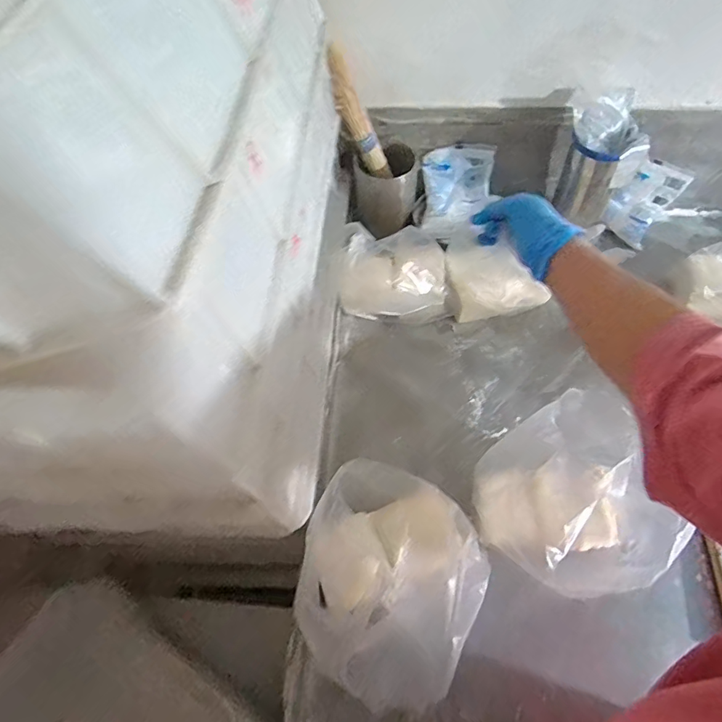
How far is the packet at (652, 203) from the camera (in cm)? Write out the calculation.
Opposite edges: (671, 165), (615, 235)
Physical size ≈ 15.5 cm
Size in pixels = √((671 − 615)² + (235 − 165)²) = 90 px
Focal length ≈ 470 px
Distance = focal length × physical size / size in pixels = 470 × 15.5 / 90 = 80.9 cm
